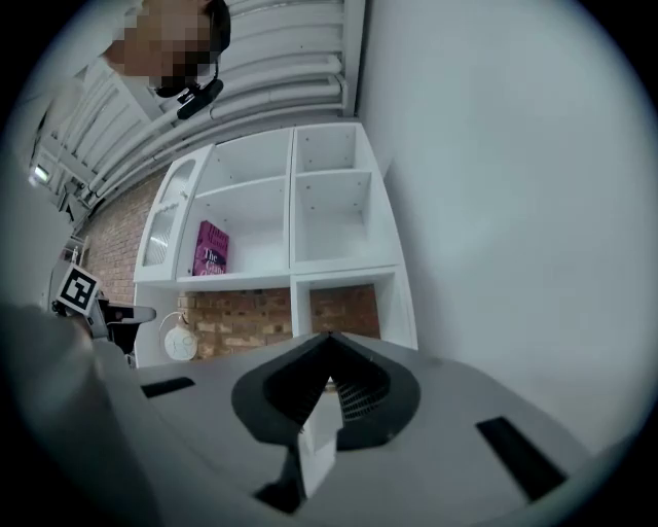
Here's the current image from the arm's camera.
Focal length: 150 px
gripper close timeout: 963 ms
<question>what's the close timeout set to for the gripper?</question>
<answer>The gripper close timeout is set to 963 ms.</answer>
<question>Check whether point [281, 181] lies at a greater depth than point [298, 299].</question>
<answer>yes</answer>
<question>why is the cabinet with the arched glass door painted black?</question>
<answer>It isn't black, it's white.</answer>
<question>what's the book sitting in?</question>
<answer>It's standing in a compartment of the white shelf unit, near the open door.</answer>
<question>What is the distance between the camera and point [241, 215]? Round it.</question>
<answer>That's 64 centimeters.</answer>
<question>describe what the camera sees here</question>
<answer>A fisheye view past a dark gripper holding a white object, facing a white shelf unit with a purple-pink book in it, with a brick wall behind and a plain white wall on the right.</answer>
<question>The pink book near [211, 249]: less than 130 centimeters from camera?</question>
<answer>yes</answer>
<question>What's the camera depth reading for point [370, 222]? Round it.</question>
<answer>Its depth is about 57 centimeters.</answer>
